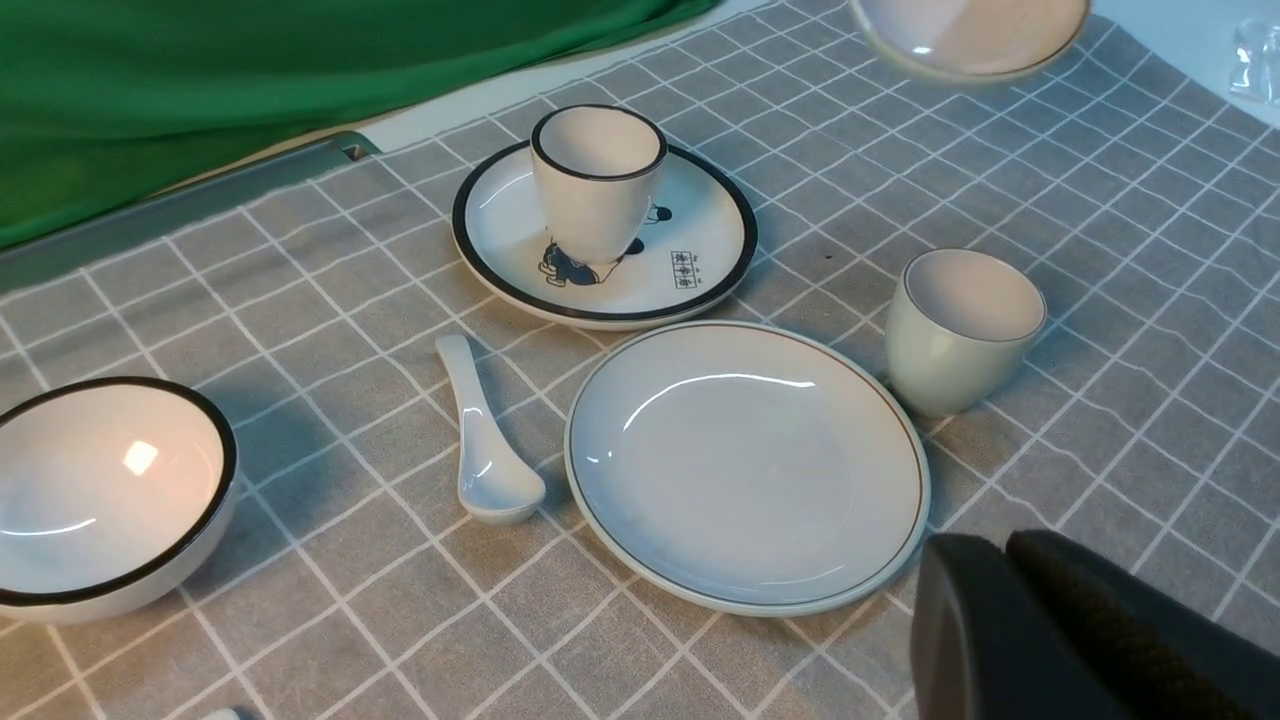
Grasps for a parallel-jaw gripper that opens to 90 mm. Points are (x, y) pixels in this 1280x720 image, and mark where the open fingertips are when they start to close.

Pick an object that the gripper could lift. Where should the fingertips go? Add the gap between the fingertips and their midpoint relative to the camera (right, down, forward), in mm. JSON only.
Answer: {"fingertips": [[519, 184], [671, 198]], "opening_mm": 90, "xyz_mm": [-28, -106, 533]}

